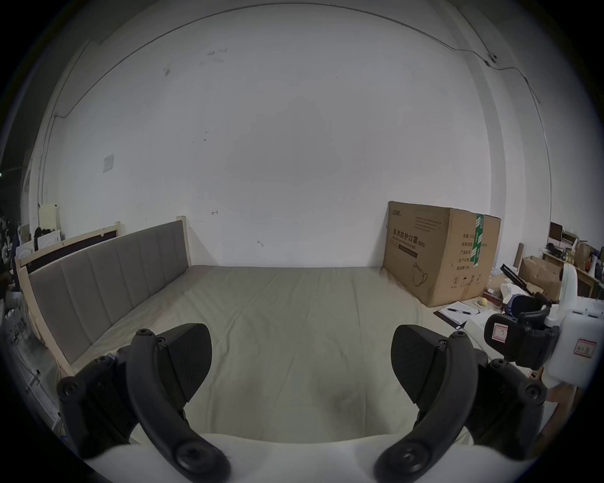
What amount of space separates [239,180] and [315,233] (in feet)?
2.109

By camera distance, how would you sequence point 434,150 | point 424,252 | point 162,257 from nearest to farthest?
1. point 424,252
2. point 162,257
3. point 434,150

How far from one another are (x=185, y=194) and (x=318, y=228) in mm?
1023

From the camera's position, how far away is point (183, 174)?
1083 millimetres

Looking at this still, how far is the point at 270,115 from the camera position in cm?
102.0

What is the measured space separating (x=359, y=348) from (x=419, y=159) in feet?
4.471

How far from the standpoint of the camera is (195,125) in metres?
0.995

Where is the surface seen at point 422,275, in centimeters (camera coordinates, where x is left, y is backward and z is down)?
(-63.5, -80.5, 17.6)

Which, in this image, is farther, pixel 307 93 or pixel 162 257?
pixel 307 93

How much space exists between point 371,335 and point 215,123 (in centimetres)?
156.0

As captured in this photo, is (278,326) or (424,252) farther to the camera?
(424,252)

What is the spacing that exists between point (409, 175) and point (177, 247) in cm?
175.2

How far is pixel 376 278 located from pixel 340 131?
1018 mm

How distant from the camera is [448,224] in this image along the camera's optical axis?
0.619 m

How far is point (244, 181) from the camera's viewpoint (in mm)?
1128

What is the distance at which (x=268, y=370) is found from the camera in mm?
430

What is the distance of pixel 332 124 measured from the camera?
1.048m

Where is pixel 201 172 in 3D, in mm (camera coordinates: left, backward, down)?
(725, -1092, -500)

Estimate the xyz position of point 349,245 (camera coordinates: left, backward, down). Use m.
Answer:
(-0.337, -1.257, 0.020)

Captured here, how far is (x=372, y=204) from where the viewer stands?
1.194 metres

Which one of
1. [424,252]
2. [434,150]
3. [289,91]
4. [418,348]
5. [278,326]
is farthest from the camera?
[434,150]

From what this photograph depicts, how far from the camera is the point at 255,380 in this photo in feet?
1.288

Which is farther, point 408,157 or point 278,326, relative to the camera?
point 408,157
